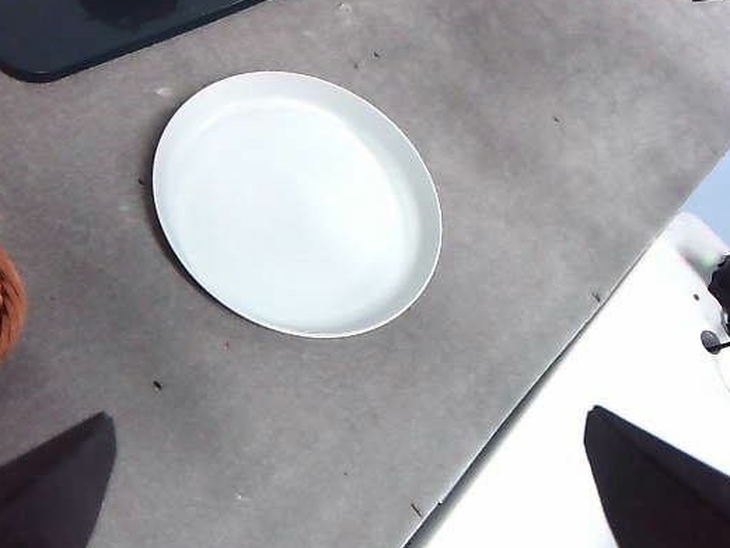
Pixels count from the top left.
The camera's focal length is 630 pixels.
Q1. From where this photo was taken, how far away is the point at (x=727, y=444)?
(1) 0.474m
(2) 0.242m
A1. (1) 0.474m

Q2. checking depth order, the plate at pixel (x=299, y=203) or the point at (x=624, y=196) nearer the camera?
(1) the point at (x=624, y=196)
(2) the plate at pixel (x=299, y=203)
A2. (2) the plate at pixel (x=299, y=203)

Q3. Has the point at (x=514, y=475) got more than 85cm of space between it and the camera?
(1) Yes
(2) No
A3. (2) No

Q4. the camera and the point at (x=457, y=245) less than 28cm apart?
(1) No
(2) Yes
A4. (1) No

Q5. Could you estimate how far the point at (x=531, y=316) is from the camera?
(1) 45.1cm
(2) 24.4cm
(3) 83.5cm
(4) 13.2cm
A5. (1) 45.1cm

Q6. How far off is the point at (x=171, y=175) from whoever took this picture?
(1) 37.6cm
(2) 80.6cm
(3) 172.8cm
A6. (1) 37.6cm

